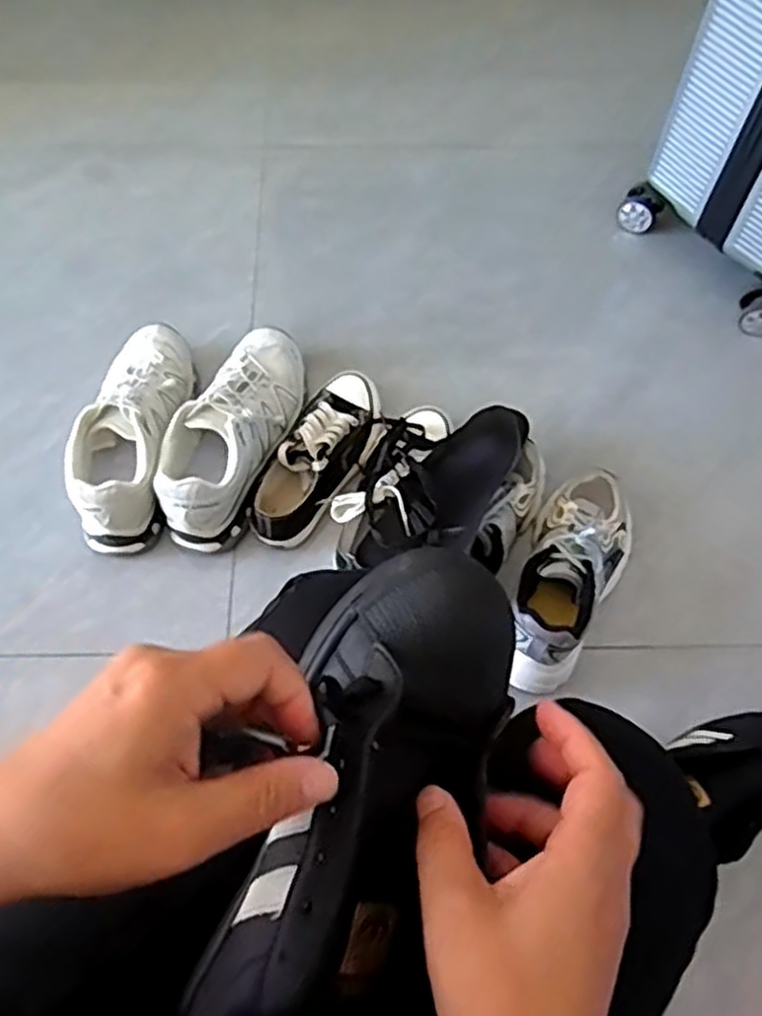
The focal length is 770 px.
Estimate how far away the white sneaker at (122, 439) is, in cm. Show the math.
Edge pixels: (152, 324), (97, 553)
Actual span across the line of sight ≈ 26.7 cm
Apparent span = sqrt((152 - 97)^2 + (553 - 324)^2) = 236 px
Distance from the camera = focal length * actual span / apparent span = 770 * 26.7 / 236 = 87.1 cm
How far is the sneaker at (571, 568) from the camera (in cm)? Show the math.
Edge pixels: (605, 470), (531, 694)
Actual span across the line of sight ≈ 24.8 cm
Apparent span = sqrt((605 - 531)^2 + (694 - 470)^2) = 236 px
Distance from the camera = focal length * actual span / apparent span = 770 * 24.8 / 236 = 80.9 cm
